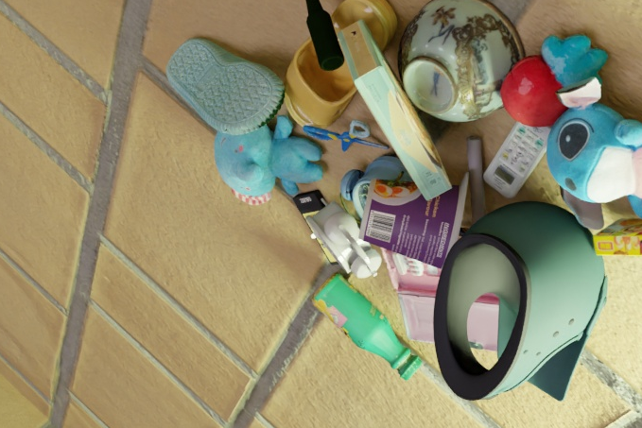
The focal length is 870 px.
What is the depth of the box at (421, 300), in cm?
128.4
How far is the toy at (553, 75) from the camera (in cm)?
98.3
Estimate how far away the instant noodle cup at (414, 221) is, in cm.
113.4
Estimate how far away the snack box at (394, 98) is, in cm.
106.3
